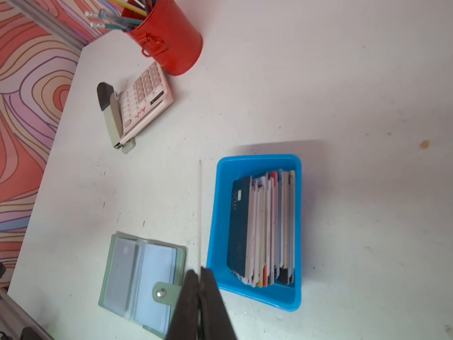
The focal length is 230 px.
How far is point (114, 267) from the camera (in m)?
0.364
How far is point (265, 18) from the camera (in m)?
0.350
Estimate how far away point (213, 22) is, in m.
0.419
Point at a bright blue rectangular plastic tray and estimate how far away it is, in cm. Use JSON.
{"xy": [281, 296], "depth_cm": 20.1}
